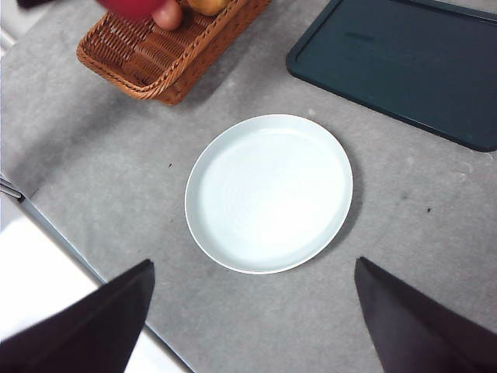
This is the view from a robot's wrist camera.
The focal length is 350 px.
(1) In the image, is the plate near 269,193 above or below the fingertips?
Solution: Above.
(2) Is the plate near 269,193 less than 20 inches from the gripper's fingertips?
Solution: Yes.
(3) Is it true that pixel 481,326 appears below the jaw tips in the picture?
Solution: Yes.
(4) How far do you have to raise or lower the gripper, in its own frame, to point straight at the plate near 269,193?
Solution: 3.0 inches down.
